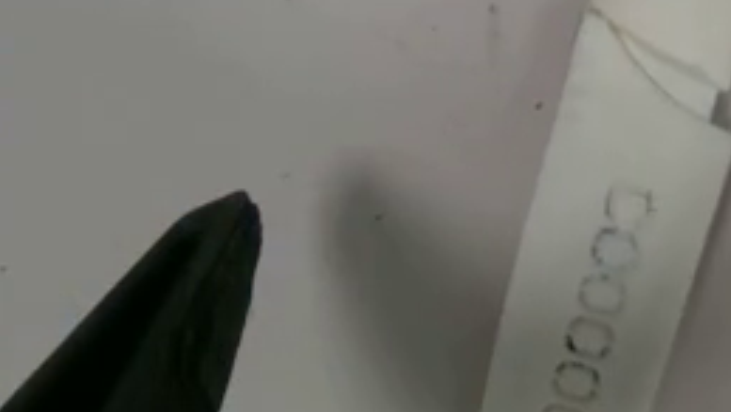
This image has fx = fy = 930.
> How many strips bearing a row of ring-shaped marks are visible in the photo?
One strip
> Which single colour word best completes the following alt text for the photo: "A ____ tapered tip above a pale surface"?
Black
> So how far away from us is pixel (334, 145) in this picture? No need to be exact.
14 cm
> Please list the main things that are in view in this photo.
Dark pointed tip, white marked strip, pale speckled surface
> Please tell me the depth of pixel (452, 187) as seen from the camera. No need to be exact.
14 cm
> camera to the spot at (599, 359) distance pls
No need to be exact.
13 cm
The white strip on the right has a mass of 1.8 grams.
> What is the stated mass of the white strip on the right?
1.8 grams
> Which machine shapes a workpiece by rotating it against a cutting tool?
A lathe
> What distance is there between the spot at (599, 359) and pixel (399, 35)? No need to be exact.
5 cm
